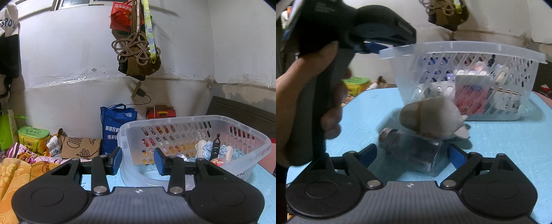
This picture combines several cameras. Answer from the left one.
A straight line from the wall @ (178,54) to the brown paper bag @ (81,148) would be 108.5 centimetres long.
Of the red box @ (161,114) and the point at (125,21), the more remote from the camera is the red box @ (161,114).
The wall @ (178,54) has a depth from the camera of 95.5 centimetres.
The image puts the brown paper bag @ (81,148) at a depth of 85.6 centimetres.
